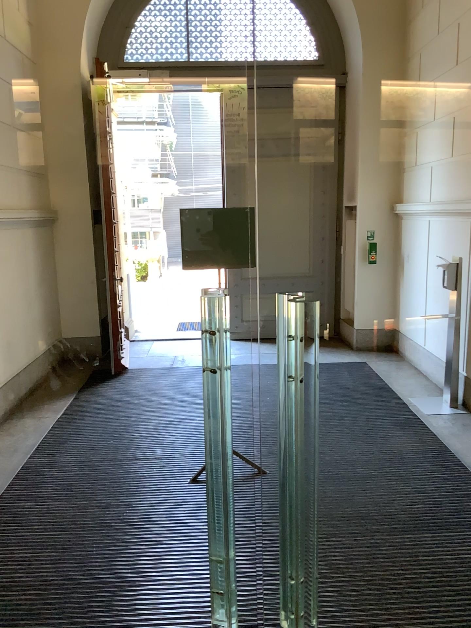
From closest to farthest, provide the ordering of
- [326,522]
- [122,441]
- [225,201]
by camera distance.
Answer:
[225,201] < [326,522] < [122,441]

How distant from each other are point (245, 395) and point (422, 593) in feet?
8.88

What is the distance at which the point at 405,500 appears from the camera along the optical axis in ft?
10.5

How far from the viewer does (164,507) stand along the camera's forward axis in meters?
3.17

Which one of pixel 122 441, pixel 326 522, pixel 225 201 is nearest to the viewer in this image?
pixel 225 201

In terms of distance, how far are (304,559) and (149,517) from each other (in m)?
0.95

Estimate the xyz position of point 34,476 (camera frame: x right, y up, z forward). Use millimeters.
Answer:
(-1370, -1156, 3570)

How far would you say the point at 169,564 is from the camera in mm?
2674

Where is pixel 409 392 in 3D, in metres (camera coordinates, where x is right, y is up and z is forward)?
(1.66, -0.81, 4.95)

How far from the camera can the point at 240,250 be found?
347cm

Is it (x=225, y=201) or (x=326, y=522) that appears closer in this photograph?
(x=225, y=201)

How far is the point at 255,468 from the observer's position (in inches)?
140

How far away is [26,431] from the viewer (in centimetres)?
425

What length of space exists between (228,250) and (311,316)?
6.84 feet

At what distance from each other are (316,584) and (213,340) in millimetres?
1602

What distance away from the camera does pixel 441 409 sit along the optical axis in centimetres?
450

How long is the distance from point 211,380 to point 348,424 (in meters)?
2.96

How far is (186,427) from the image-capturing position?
174 inches

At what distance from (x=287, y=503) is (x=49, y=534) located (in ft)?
4.56

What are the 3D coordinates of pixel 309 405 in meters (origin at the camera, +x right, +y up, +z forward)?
(0.20, -0.26, 1.39)

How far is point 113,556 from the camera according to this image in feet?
8.99

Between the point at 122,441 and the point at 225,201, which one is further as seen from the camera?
the point at 122,441
